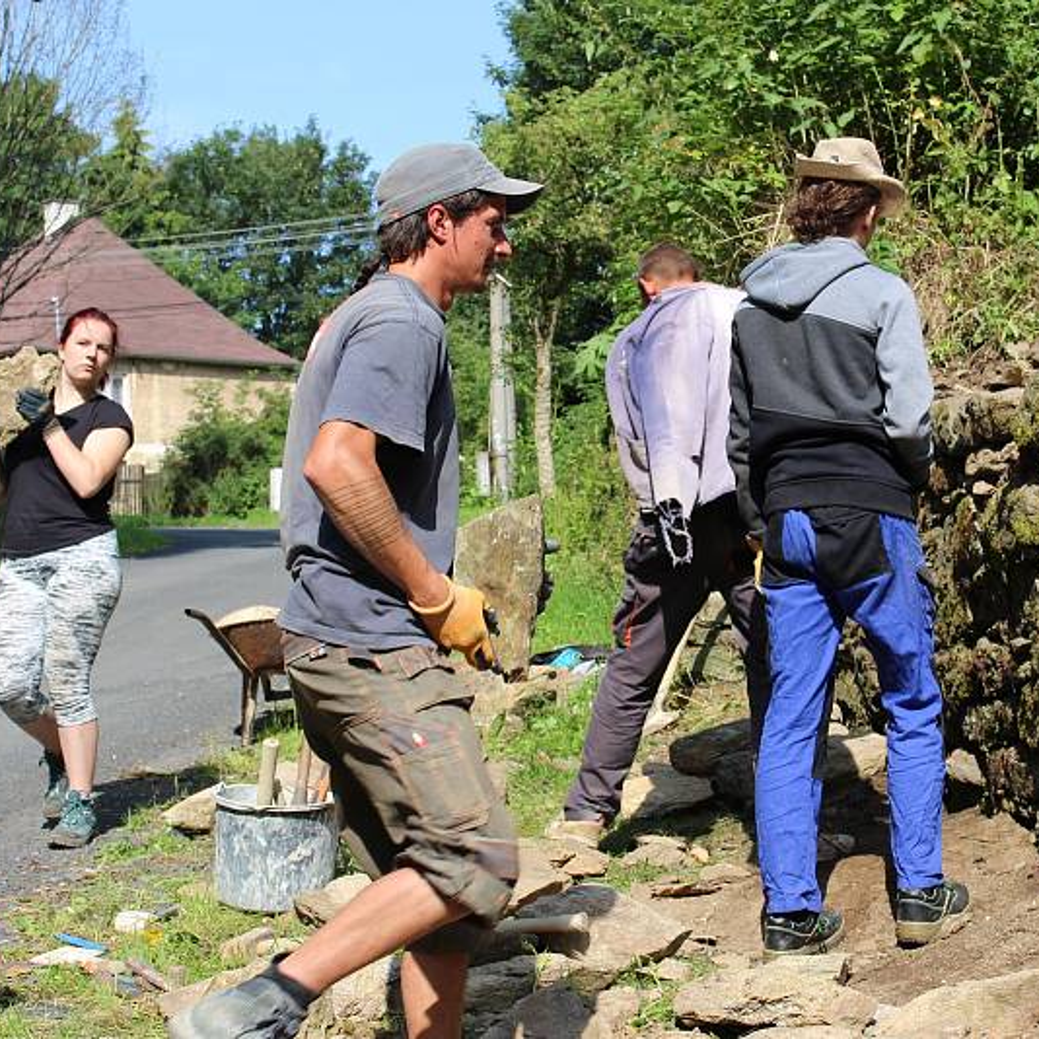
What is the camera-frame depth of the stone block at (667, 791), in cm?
668.0
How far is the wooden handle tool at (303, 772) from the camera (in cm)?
570.3
